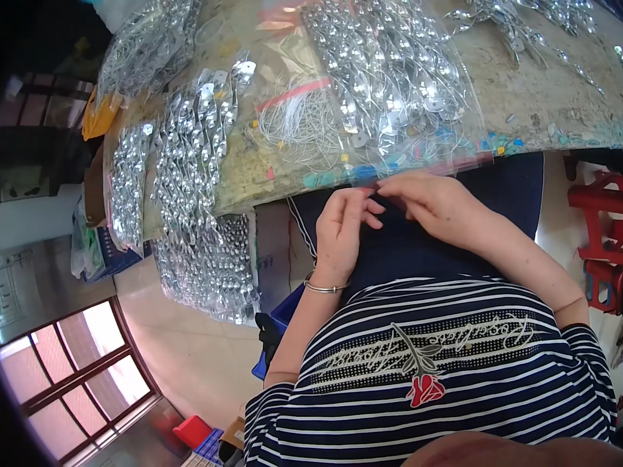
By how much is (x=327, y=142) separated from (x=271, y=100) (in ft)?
0.401

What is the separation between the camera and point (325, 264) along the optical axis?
0.296 meters

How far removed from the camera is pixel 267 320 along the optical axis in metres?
0.564

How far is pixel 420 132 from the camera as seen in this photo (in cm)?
27.0

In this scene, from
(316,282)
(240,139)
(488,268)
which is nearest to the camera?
(488,268)

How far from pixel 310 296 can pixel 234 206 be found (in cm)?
19.2

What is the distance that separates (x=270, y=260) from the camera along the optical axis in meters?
0.889

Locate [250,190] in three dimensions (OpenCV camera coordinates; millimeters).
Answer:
(-98, -67, 370)

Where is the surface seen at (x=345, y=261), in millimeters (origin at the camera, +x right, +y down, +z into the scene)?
(40, 33, 286)

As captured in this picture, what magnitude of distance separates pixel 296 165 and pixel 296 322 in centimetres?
22.2

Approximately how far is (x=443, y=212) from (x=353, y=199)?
10.2 centimetres

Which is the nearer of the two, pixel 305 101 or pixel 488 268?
pixel 488 268

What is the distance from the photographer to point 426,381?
0.148 meters

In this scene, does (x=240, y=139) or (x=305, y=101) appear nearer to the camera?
(x=305, y=101)

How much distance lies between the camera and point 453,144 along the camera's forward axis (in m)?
0.264

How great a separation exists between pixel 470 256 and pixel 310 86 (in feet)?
1.071

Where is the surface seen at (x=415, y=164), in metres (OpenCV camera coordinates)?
(0.136, -0.092, 0.289)

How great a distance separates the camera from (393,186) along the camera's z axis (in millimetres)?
258

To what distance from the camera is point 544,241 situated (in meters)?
0.663

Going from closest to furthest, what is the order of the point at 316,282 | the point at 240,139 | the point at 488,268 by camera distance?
1. the point at 488,268
2. the point at 316,282
3. the point at 240,139

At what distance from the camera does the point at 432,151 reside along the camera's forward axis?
10.77 inches

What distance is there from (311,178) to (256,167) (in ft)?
0.310

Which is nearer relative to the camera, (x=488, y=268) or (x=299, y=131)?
(x=488, y=268)
